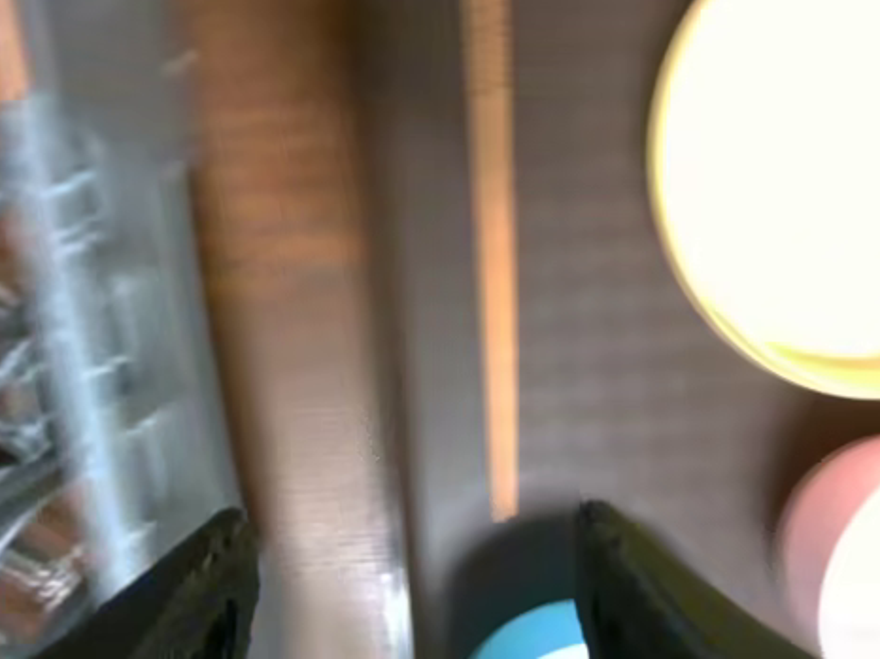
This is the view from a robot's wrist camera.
**how about the rack at 78,320, up or down from the gripper's centerline in the gripper cam? Format: JSON**
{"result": "up"}

**Depth reading at the rack at 78,320? In cm, please. Format: JSON**
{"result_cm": 13.7}

**You're trying to reach the rack at 78,320. Move left or right? Format: JSON**
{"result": "left"}

